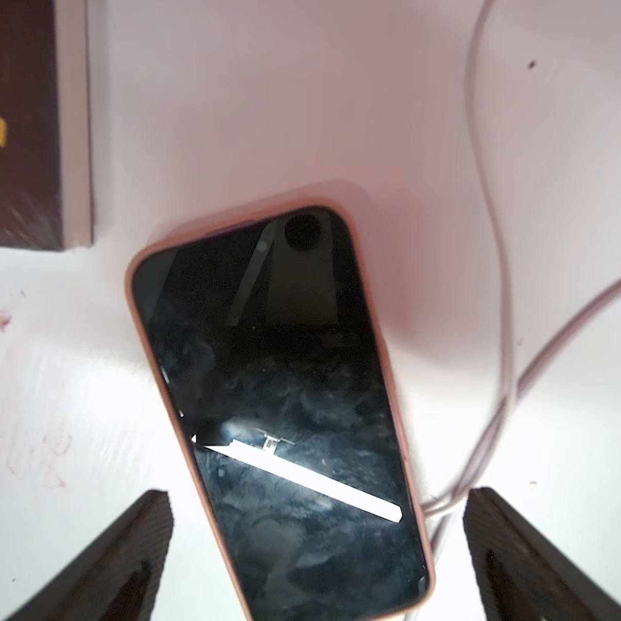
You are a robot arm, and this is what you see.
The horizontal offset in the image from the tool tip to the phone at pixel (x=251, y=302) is 2 cm to the left.
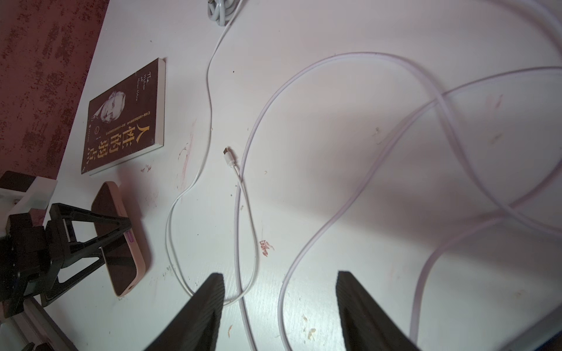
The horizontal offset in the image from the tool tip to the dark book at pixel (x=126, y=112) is 27 cm to the left.
